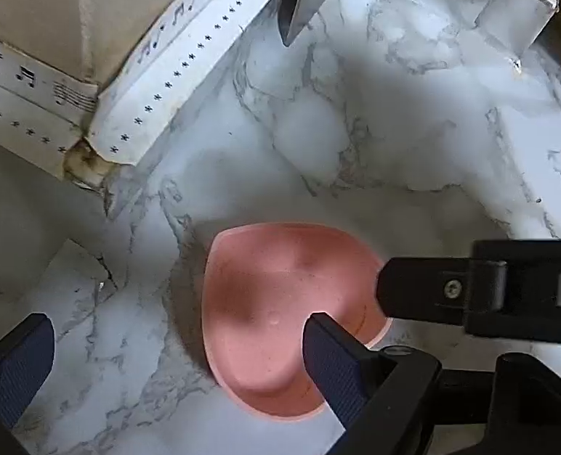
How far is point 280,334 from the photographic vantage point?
0.197m

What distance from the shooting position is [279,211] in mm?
233

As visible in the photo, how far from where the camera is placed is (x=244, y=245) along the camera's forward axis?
19.8 cm

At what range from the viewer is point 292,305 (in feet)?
0.657

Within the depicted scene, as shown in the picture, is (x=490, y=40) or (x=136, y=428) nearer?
(x=136, y=428)

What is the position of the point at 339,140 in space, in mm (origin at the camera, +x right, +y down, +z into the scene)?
(29, -41, 259)

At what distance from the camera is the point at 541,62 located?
0.342 m

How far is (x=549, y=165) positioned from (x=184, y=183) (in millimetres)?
216

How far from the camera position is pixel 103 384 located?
0.599ft

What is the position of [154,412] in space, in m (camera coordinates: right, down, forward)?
(-0.043, 0.067, 0.183)

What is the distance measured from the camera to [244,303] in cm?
19.3

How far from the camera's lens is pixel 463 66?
1.026ft

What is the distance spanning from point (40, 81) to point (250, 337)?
11.2 centimetres

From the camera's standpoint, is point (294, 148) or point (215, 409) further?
point (294, 148)

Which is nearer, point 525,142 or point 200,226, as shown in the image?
point 200,226

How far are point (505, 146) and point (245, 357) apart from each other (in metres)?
0.195

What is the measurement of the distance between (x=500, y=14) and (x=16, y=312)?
315 mm

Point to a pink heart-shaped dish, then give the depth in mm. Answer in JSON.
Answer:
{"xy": [269, 313], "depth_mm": 197}
